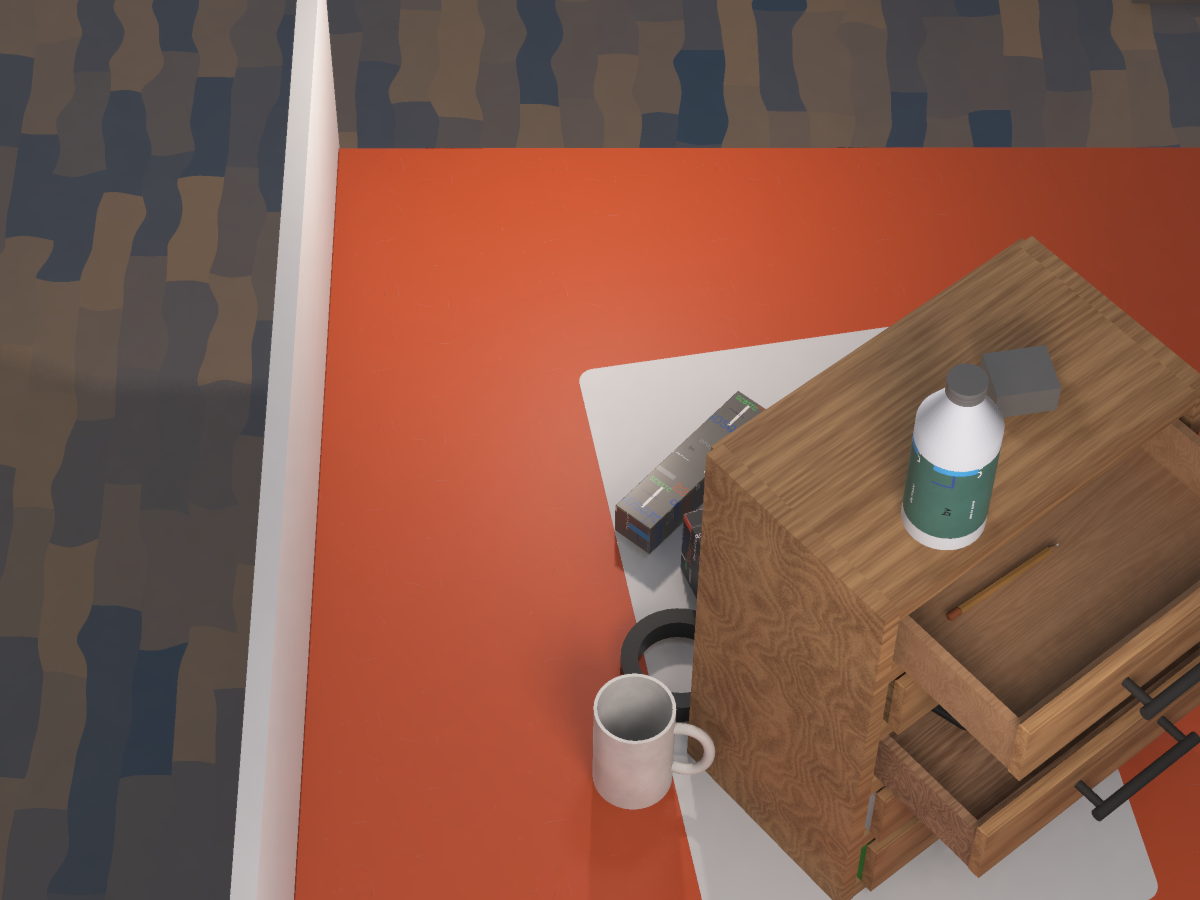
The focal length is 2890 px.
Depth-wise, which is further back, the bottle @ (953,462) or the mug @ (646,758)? The mug.
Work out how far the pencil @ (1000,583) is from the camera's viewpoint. About 2.26 m.
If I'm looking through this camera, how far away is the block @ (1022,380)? About 2.25 m.
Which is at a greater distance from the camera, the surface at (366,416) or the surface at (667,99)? The surface at (667,99).
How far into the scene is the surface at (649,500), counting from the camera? About 2.71 m.
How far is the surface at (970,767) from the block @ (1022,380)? About 0.33 m.
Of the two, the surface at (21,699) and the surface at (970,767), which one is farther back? The surface at (21,699).
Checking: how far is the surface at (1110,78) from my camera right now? About 3.95 m.
